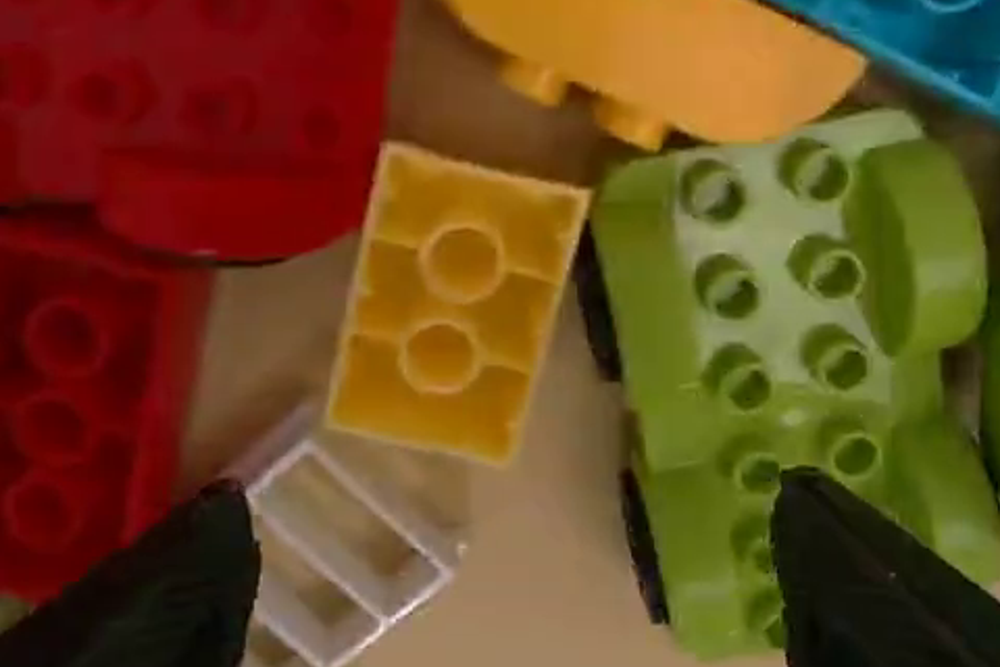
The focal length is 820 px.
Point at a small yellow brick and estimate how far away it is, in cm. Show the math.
Location: (459, 303)
Edge pixels: (418, 448), (487, 169)
Apparent span = sqrt((487 - 418)^2 + (448 - 169)^2) = 287 px
Physical span: about 4.7 cm
Depth = focal length * physical span / apparent span = 820 * 4.7 / 287 = 13.4 cm
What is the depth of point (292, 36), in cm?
11.7
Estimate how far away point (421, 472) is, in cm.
16.1
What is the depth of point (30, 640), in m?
0.059
